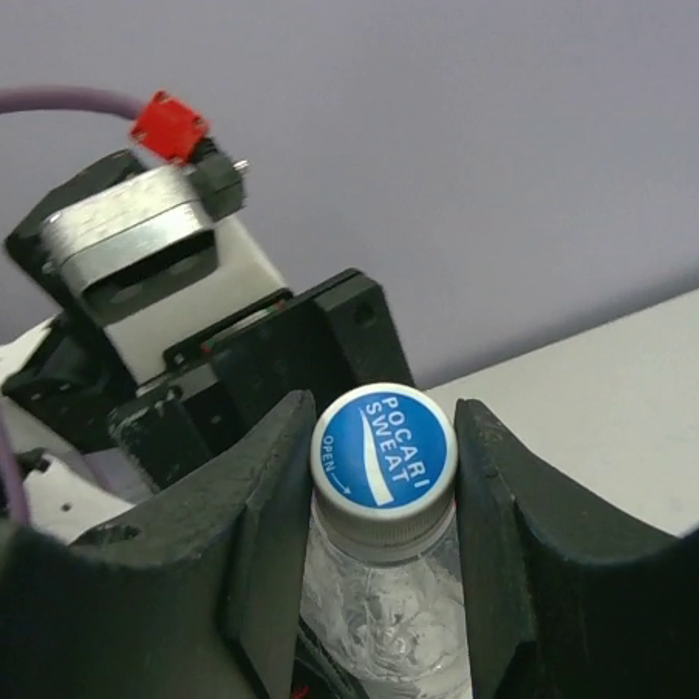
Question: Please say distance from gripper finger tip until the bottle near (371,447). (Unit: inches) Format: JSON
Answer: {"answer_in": 0.9}

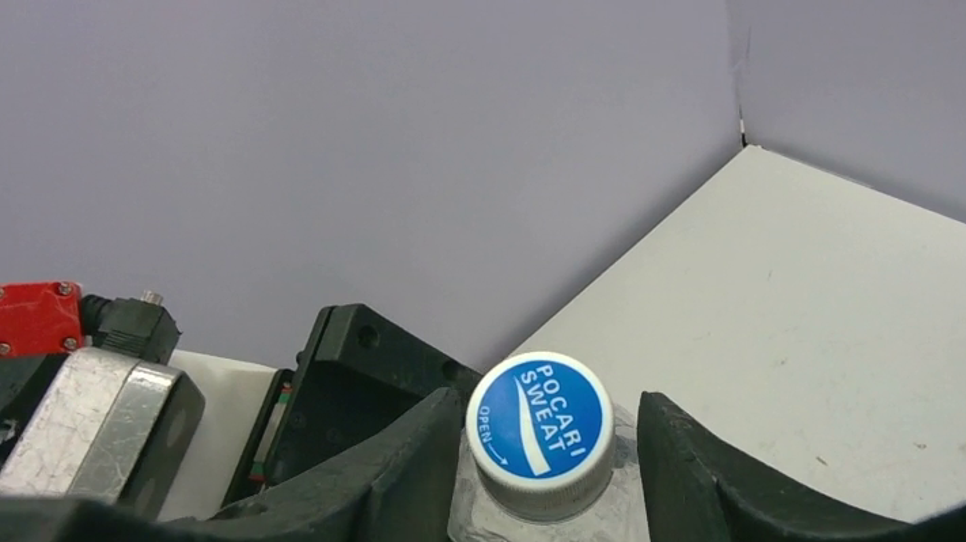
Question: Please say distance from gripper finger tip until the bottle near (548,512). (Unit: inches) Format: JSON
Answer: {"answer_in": 1.4}

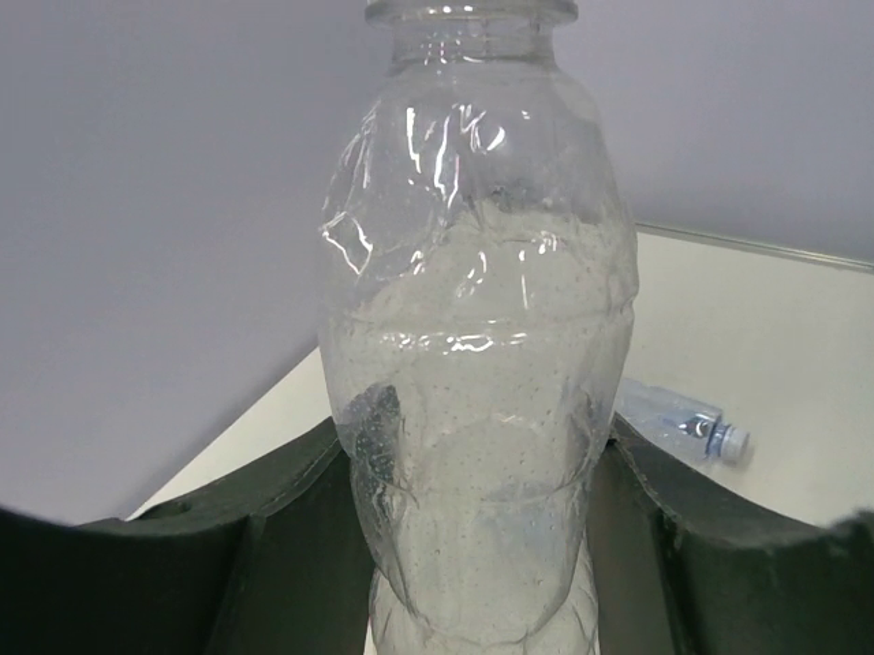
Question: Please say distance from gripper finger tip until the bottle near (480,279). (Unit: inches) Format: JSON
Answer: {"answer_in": 3.0}

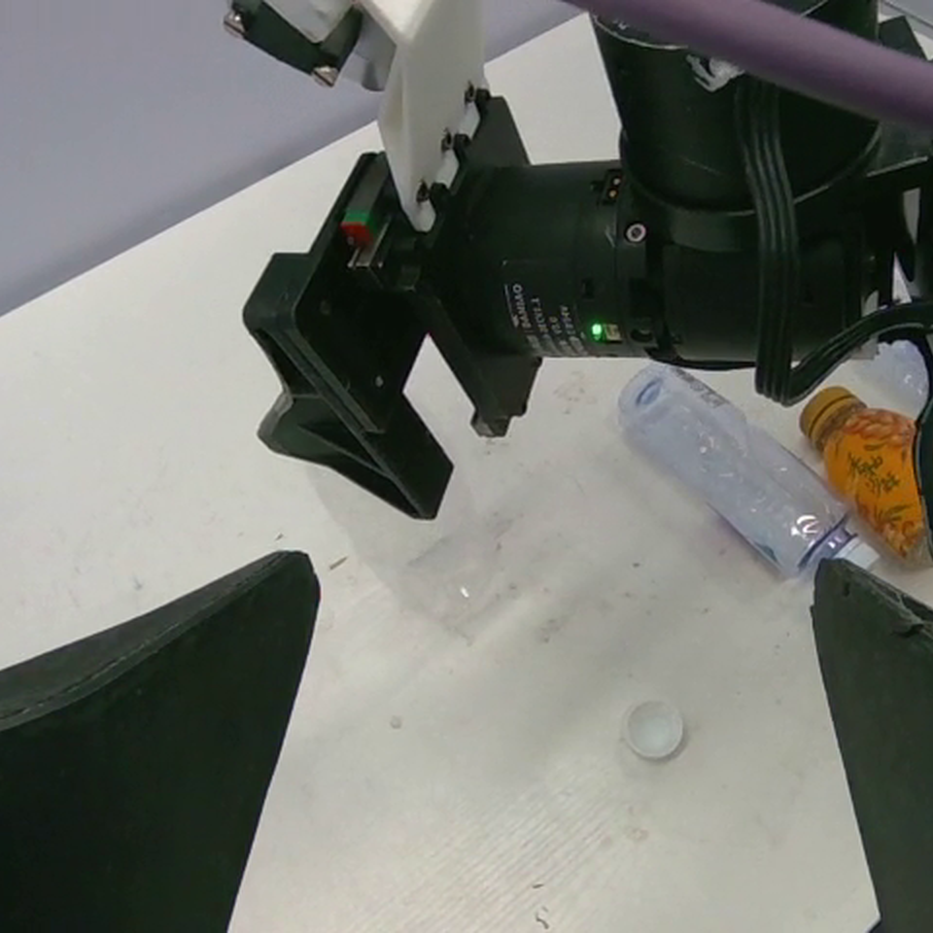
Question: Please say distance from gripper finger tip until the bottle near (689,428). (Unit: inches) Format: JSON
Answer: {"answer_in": 15.4}

